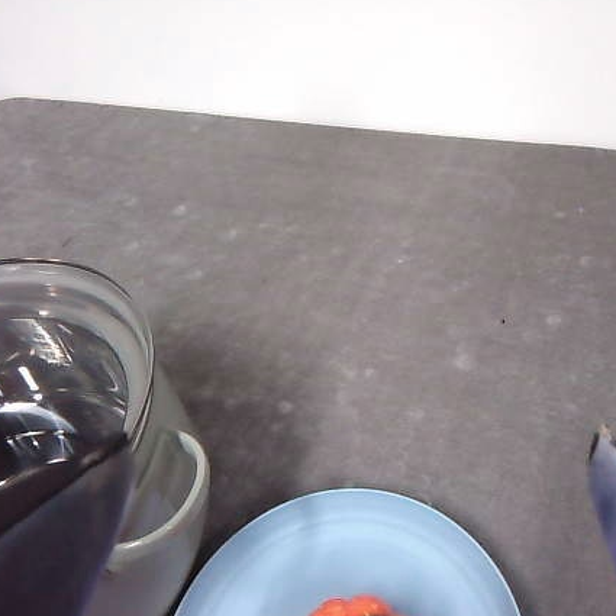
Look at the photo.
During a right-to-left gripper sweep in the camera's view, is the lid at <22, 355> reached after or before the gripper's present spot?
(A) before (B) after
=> B
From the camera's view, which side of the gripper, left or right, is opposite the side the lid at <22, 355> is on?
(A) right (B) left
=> A
